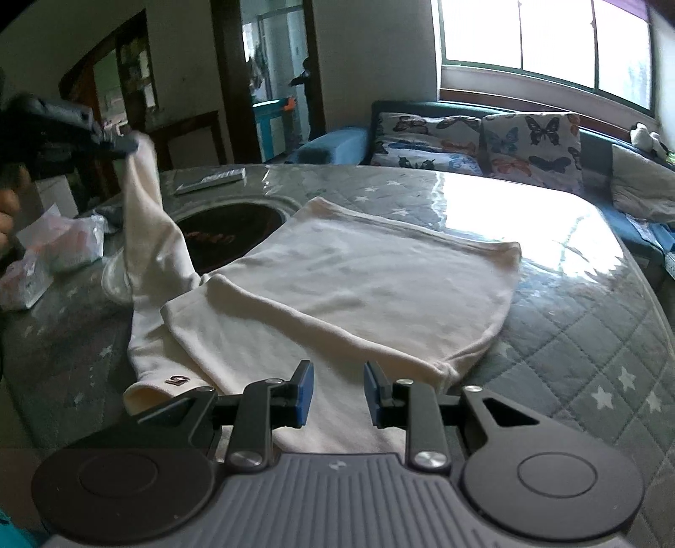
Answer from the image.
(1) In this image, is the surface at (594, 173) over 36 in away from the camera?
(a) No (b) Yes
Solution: b
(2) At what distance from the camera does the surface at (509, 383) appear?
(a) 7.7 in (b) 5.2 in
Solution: a
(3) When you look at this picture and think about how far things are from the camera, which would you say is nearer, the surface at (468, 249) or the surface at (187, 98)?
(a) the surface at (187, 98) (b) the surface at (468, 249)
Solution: b
